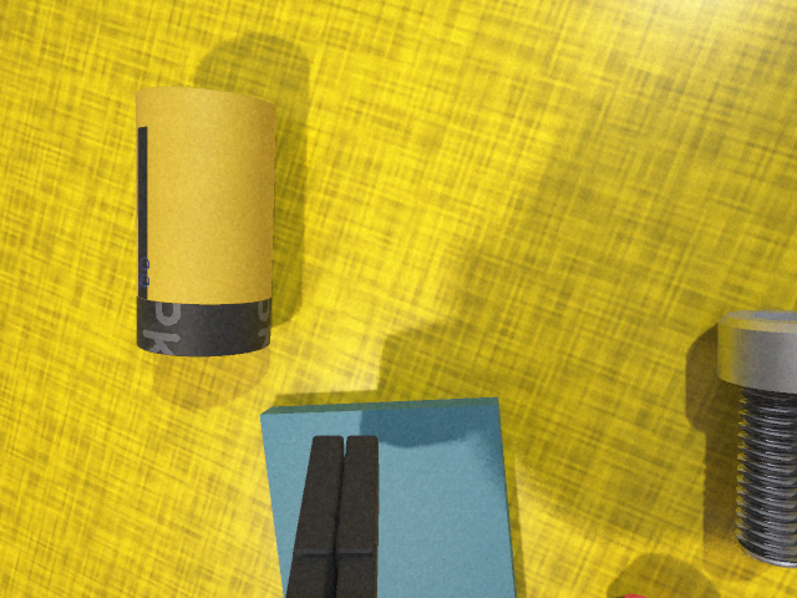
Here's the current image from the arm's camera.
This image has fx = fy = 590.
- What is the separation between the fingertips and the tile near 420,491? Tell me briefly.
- About 2.8 cm.
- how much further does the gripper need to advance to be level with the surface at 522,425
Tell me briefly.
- About 1.8 cm, forward only.
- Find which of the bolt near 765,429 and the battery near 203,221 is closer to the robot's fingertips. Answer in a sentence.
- Go with the battery.
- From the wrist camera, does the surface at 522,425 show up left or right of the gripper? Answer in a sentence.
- I'd say right.
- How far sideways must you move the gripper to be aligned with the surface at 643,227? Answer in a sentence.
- My estimate is 7.1 cm to the right.
